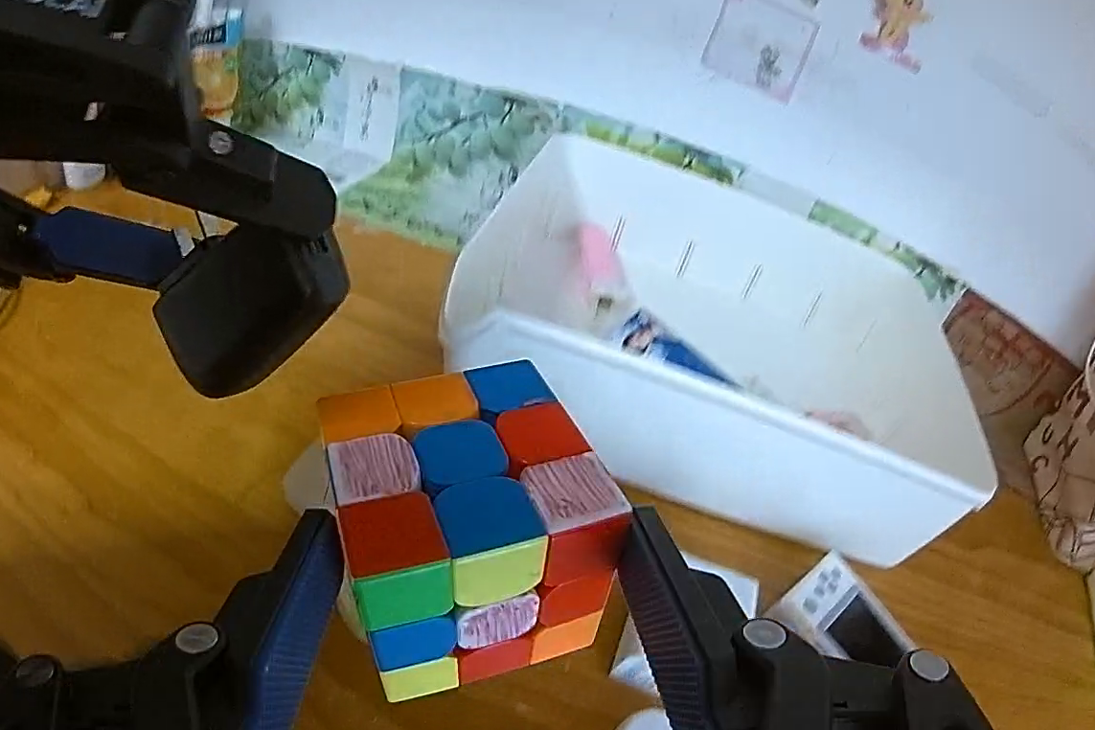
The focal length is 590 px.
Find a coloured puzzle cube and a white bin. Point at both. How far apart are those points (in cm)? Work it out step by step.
Coloured puzzle cube: at (481, 513), depth ≈ 11.0 cm
White bin: at (810, 318), depth ≈ 43.8 cm
Gap across the image ≈ 28.1 cm
Depth gap = 43.8 - 11.0 = 32.8 cm
Distance = sqrt(gap across the image^2 + depth gap^2) = sqrt(28.1^2 + 32.8^2) = 43.2 cm
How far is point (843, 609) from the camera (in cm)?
23.6
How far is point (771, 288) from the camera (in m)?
0.439
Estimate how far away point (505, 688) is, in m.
0.224
